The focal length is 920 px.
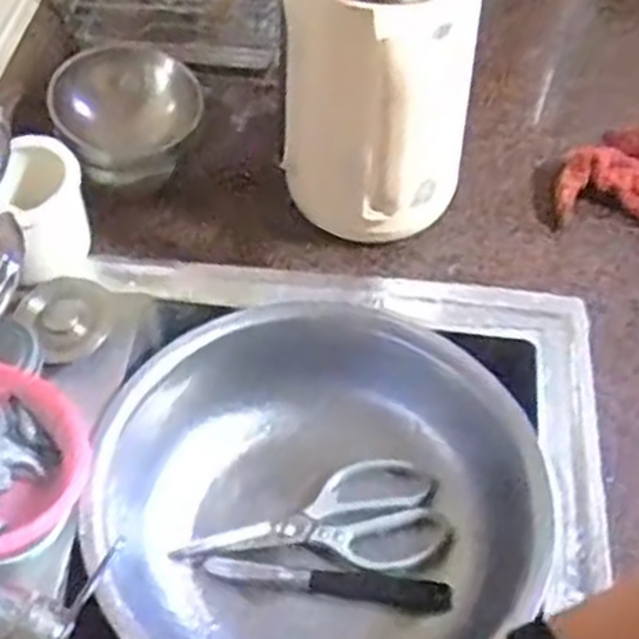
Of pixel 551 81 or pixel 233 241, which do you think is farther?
pixel 551 81

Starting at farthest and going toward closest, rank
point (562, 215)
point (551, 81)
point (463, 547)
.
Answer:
point (551, 81) > point (562, 215) > point (463, 547)

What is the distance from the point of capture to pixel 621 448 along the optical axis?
707 millimetres

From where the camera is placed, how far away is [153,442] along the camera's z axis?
0.782 meters

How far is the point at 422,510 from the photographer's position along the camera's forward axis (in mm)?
761

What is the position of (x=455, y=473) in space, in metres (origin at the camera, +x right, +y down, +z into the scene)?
(0.111, 0.126, 0.769)

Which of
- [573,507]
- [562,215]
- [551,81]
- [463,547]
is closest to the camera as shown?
[573,507]

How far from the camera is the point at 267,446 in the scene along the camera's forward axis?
77.0 centimetres

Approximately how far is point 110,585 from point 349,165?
376 millimetres

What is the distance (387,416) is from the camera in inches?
30.69

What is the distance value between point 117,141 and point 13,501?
1.220 feet

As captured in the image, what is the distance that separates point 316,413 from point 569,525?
22.3 cm

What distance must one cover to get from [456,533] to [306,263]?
0.257 meters

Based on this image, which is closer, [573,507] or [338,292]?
[573,507]

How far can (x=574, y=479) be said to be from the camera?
697 mm

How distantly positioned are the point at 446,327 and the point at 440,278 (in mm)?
43

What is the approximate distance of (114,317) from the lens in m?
0.785

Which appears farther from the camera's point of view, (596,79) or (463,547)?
(596,79)

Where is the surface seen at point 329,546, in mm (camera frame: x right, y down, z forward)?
(8, 183, 750)

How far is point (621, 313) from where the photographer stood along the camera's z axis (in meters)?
0.794

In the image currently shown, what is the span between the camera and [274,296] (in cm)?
79.5

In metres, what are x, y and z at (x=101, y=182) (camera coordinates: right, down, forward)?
(-0.191, -0.120, 0.795)

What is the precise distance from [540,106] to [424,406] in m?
0.413
